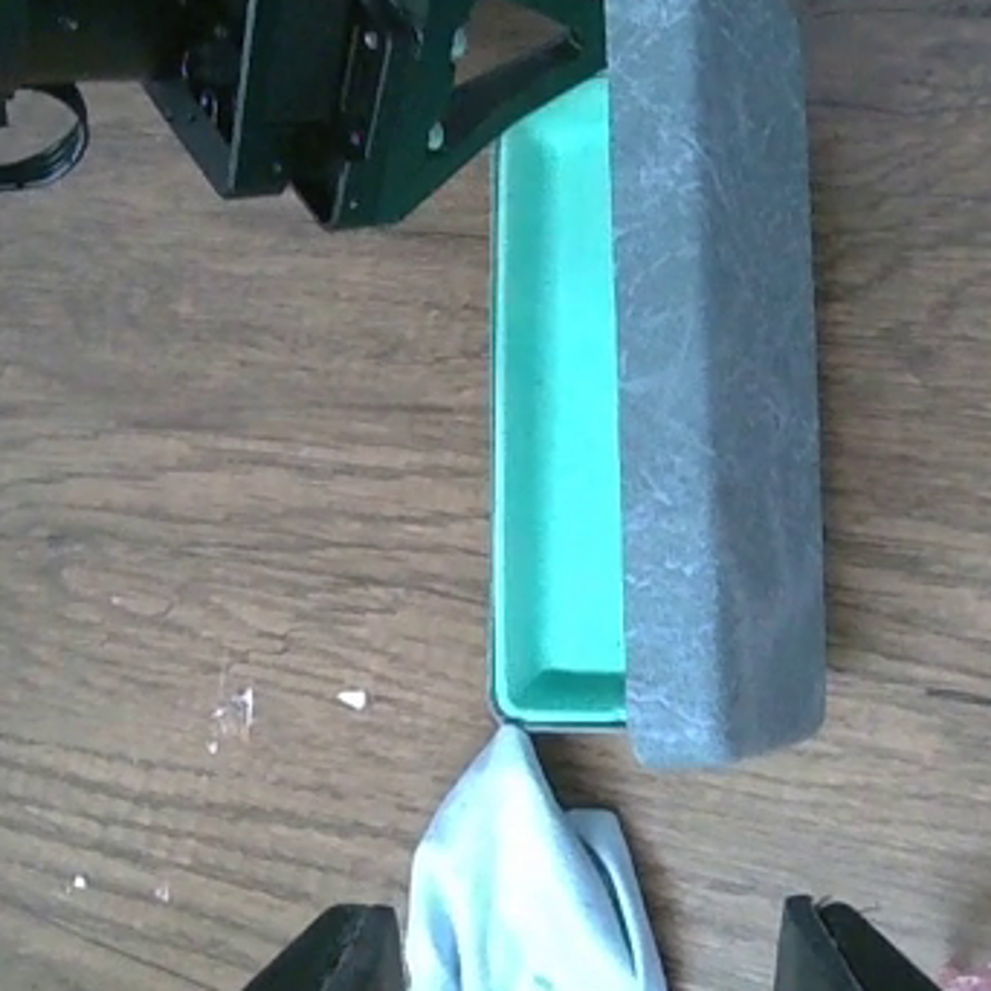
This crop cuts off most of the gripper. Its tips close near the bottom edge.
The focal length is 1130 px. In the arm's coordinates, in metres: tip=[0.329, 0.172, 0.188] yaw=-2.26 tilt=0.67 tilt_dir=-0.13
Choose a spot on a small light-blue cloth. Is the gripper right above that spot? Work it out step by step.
Small light-blue cloth: pixel (525, 908)
Spot straight below the gripper: (890, 795)
Gap right in the picture ~ -0.083 m
Gap up in the picture ~ -0.028 m
Picture right, in the arm's axes = (cos(yaw), sin(yaw)) = (cos(-2.26), sin(-2.26)) = (-0.636, -0.772)
Picture up, in the arm's axes = (-sin(yaw), cos(yaw)) = (0.772, -0.636)
Move = gap right * picture right + gap up * picture up = -0.083 * (-0.636, -0.772) + (-0.028) * (0.772, -0.636) = (0.031, 0.082) m
Goal = tip + move = (0.329, 0.172) + (0.031, 0.082) = (0.360, 0.254) m
Distance to move = sqrt(0.031**2 + 0.082**2) = 0.088 m
Lined up (within 0.02 m)? 0.088 >= 0.02, so no
